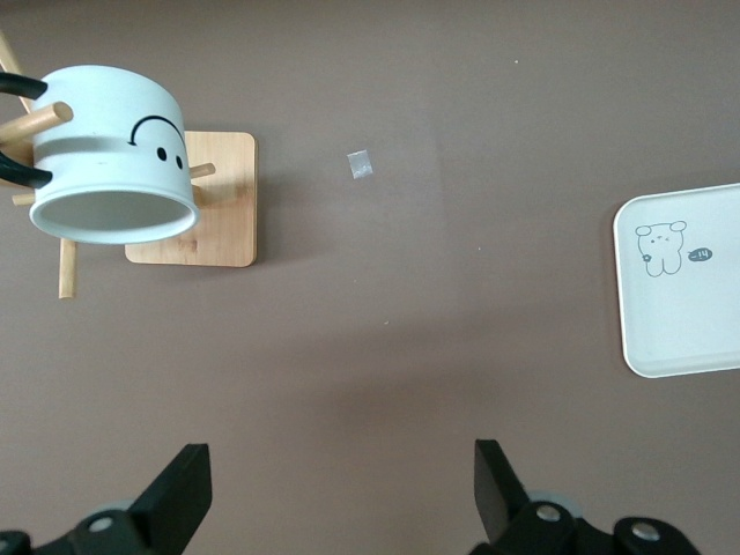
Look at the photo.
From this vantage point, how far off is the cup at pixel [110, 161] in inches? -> 10.0 inches
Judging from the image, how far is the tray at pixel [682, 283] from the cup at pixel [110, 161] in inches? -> 23.5 inches
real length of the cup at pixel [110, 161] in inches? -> 4.7 inches
